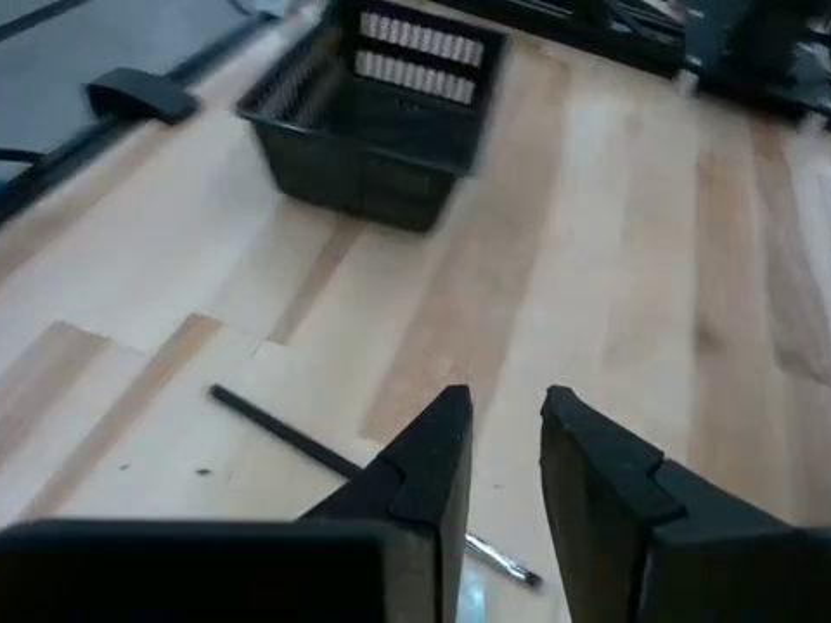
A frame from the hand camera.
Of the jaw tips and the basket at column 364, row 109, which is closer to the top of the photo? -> The basket at column 364, row 109 is closer to the top edge than the jaw tips.
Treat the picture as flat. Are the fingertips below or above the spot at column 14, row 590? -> The fingertips appear above the spot at column 14, row 590 in the picture.
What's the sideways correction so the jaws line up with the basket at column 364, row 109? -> From here, 0.066 meters left.
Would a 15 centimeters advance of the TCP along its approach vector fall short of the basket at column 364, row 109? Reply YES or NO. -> YES
